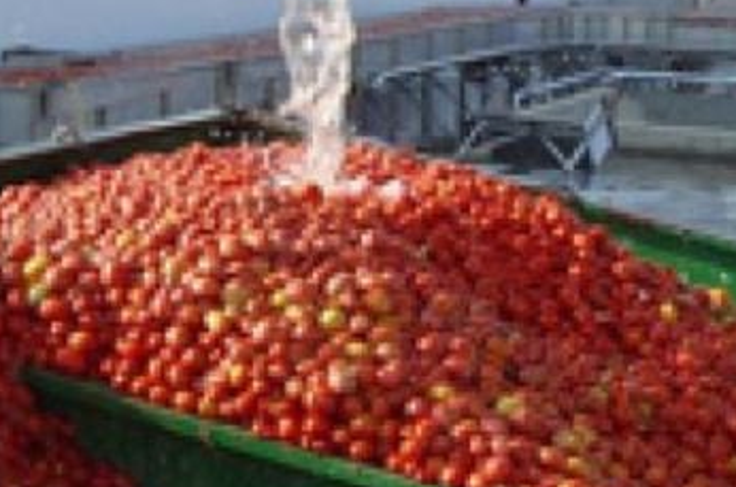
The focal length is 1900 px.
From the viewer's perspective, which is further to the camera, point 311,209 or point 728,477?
point 311,209

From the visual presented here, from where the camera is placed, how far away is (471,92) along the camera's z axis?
89.6ft

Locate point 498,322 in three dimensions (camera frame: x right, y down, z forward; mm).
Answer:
(385, 232, 5601)

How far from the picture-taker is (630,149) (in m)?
21.8

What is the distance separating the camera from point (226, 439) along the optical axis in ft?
16.0

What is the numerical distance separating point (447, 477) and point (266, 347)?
0.71 m

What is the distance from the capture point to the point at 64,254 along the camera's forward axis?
5.51 m

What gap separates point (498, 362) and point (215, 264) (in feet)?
2.83

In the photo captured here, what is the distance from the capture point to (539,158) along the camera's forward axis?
789 inches

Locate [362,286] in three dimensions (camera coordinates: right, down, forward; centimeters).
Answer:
(-1, 12, 529)

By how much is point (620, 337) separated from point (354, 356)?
1.36 m

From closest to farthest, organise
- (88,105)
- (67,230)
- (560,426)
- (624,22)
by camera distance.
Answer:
1. (560,426)
2. (67,230)
3. (88,105)
4. (624,22)

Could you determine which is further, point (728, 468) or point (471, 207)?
point (471, 207)

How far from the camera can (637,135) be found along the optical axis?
21759 millimetres

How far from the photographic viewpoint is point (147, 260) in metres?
5.46

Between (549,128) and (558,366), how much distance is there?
14.5 metres

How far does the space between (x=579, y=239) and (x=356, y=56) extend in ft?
50.7

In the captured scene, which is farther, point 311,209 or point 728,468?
point 311,209

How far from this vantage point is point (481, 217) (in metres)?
6.52

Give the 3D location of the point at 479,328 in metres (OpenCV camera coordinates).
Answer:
(0.31, 0.24, 5.36)

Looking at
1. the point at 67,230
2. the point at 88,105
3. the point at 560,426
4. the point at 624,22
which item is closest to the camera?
the point at 560,426

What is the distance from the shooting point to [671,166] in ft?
69.4

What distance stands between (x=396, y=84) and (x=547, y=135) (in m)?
4.46
